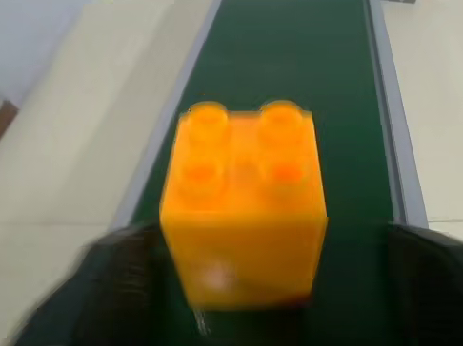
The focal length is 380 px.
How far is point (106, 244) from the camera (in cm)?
8.3
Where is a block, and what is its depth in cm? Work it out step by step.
Location: (247, 206)
Opposite edges: (159, 209), (325, 200)
Size in pixels = √((325 − 159)² + (209 − 200)²) = 166 px
Physical size ≈ 3.2 cm
Depth = focal length × physical size / size in pixels = 380 × 3.2 / 166 = 7.3 cm
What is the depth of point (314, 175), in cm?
7.4
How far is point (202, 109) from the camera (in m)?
0.089
